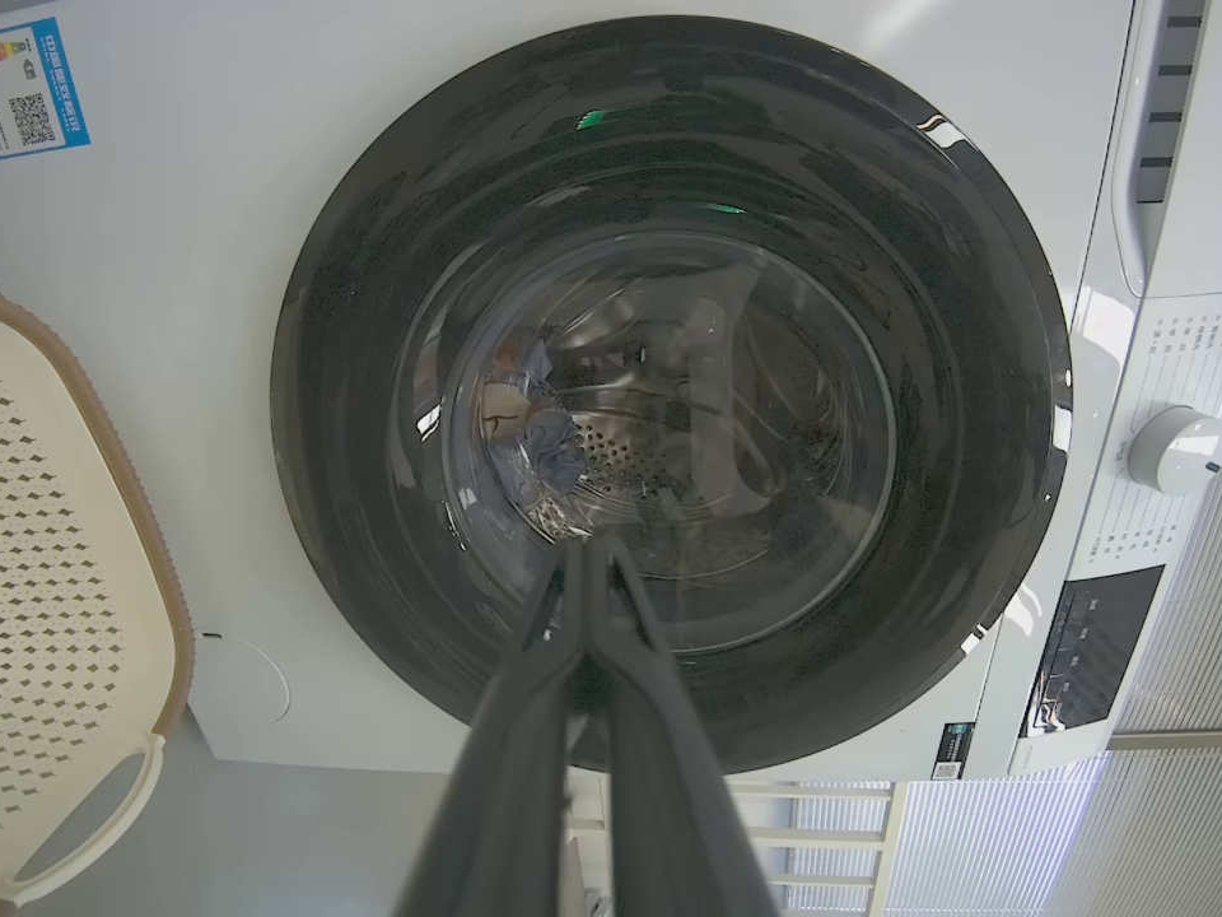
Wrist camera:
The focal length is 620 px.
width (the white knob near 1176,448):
4.9 cm
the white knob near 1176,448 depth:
33.8 cm
